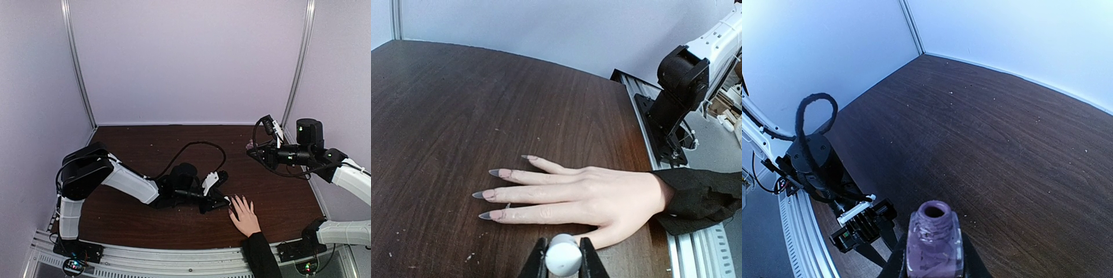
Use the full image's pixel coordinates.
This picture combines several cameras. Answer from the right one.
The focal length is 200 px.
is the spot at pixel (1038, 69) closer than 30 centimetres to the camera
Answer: nope
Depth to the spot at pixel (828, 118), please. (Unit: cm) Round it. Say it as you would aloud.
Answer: seventy-nine centimetres
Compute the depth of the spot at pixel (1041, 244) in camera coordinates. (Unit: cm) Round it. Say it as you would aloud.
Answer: twenty-five centimetres
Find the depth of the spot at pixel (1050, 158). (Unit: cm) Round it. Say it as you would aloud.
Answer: thirty-five centimetres
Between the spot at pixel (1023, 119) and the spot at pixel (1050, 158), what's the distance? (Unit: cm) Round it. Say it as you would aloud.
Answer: thirteen centimetres
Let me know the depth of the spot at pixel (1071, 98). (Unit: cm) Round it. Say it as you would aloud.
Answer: forty-four centimetres
